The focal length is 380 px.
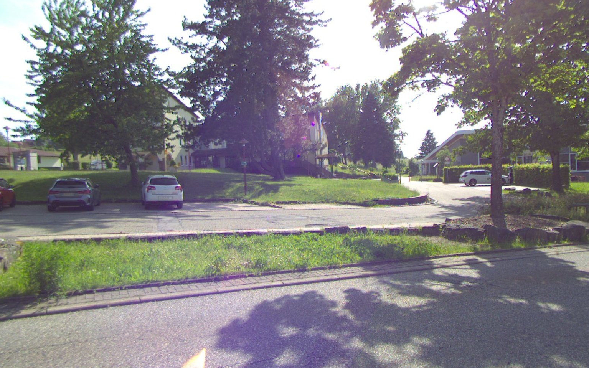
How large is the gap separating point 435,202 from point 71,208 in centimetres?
1840

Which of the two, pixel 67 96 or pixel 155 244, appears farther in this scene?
pixel 67 96

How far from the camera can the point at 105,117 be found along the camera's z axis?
2201 cm

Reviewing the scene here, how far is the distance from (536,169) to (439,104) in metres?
29.9

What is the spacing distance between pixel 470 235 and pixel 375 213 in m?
6.44

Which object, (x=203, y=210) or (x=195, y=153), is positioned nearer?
(x=203, y=210)

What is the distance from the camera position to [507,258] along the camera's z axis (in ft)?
25.3

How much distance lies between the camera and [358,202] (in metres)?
21.1

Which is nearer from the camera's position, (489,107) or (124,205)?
(489,107)

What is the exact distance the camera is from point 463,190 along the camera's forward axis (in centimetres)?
2885

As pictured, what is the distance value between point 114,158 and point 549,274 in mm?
19274

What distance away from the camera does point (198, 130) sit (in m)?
30.3

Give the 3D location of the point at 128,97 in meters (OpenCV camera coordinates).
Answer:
(-10.12, -5.08, 22.69)

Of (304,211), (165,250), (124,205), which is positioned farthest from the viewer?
(124,205)

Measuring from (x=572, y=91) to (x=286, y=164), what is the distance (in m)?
52.9

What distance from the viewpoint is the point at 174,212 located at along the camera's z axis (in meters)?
16.1

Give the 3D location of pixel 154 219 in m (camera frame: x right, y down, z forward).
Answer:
(-5.05, 1.23, 13.44)

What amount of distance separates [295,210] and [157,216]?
5999mm

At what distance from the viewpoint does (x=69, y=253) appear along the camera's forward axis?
240 inches

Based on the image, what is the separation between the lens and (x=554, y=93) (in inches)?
466

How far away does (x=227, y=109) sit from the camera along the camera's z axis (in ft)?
96.7

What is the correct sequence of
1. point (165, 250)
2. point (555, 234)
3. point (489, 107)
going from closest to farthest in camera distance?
point (165, 250)
point (555, 234)
point (489, 107)

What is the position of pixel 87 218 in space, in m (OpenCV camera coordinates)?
(-7.46, 1.20, 13.36)
